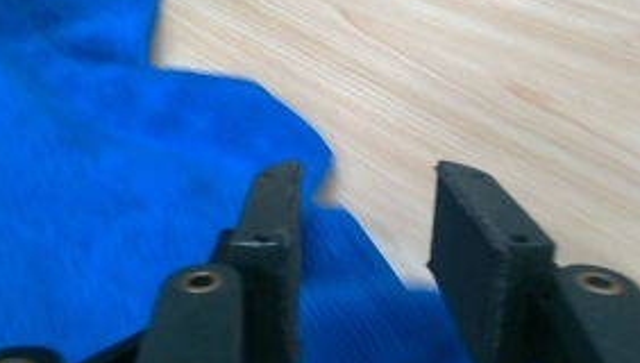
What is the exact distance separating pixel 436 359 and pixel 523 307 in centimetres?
7.6

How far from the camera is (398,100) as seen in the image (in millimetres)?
211

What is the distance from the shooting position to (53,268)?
0.576 feet

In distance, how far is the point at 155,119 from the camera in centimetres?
20.6

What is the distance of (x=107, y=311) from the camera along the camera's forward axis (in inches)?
6.52

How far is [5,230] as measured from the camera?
18.2cm

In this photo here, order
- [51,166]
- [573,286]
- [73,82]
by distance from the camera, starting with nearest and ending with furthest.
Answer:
[573,286] < [51,166] < [73,82]

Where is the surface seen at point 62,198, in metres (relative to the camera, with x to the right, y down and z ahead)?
(-0.098, 0.006, 0.188)

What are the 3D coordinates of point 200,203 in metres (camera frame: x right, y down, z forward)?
(-0.045, 0.008, 0.186)

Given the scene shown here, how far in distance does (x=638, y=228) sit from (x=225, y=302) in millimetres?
166

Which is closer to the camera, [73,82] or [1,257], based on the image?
[1,257]

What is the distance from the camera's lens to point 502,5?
0.784 feet

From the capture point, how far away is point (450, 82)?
21.5 centimetres

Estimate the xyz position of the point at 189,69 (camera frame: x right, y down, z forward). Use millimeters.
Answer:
(-61, -52, 229)

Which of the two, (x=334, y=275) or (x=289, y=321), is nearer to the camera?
(x=289, y=321)

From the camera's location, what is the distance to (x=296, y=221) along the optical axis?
0.281ft

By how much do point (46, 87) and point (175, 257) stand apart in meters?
0.106

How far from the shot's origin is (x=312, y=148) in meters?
0.196

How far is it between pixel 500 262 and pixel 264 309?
3.6 cm

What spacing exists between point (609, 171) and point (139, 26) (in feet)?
0.713

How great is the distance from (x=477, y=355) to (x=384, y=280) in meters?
0.080

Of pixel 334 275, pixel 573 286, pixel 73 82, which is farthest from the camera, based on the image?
pixel 73 82
